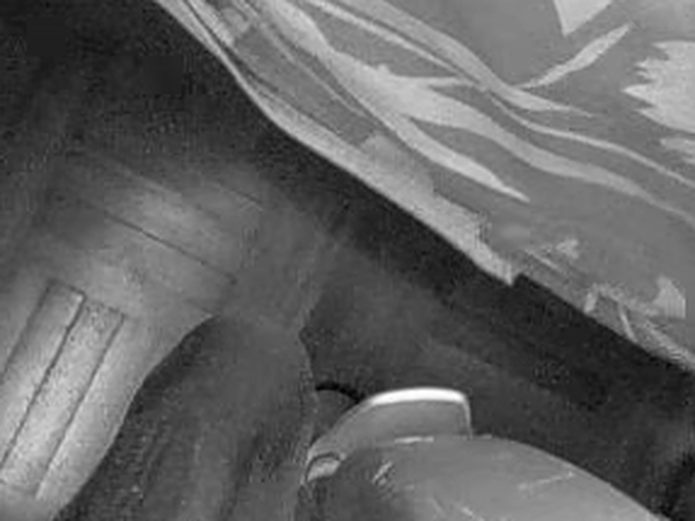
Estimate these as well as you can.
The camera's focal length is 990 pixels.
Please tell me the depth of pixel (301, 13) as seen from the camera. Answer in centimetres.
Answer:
32.0 centimetres
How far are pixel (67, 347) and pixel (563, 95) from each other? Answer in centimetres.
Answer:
42.7 centimetres
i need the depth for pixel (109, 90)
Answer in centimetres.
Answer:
62.8 centimetres
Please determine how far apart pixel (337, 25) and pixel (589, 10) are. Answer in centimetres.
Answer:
9.3 centimetres
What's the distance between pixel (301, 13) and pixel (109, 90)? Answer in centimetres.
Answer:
33.6 centimetres
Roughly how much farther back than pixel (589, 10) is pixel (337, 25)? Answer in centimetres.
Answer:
6.7 centimetres
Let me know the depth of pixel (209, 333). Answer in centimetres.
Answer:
9.6 centimetres
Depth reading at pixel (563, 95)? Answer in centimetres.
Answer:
29.0 centimetres
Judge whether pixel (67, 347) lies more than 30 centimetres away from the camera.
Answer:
yes
